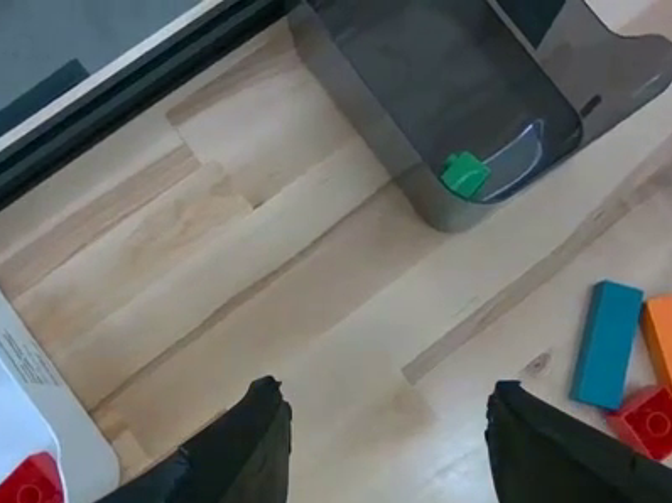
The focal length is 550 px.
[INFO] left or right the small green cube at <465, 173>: Right.
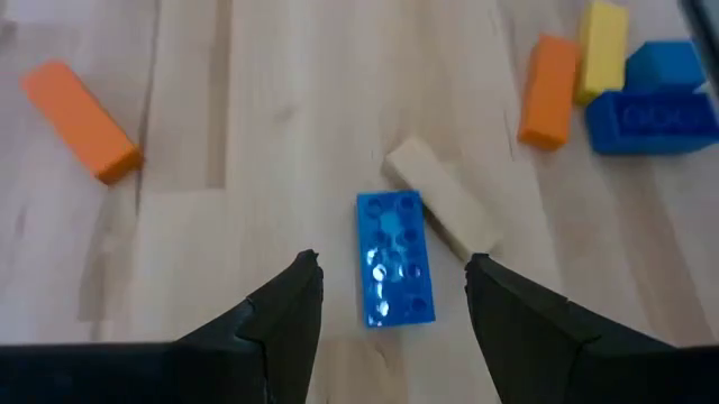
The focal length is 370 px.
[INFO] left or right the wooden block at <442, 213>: Right.
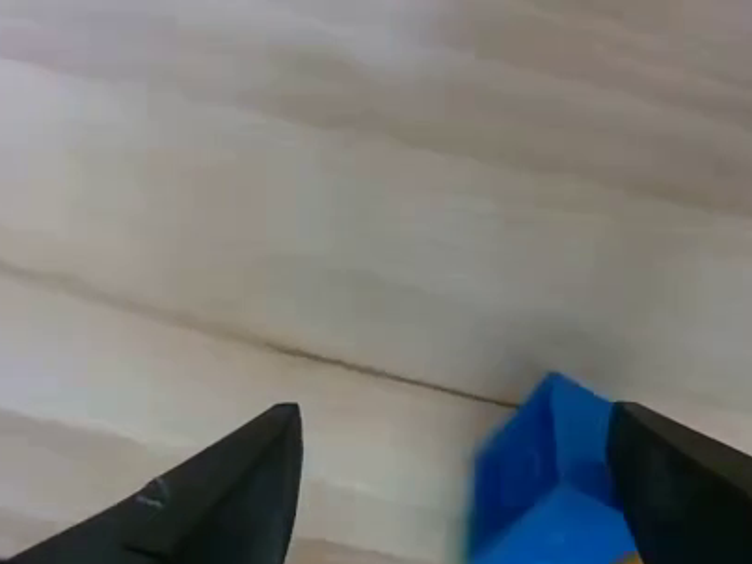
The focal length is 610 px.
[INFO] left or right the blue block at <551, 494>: Right.
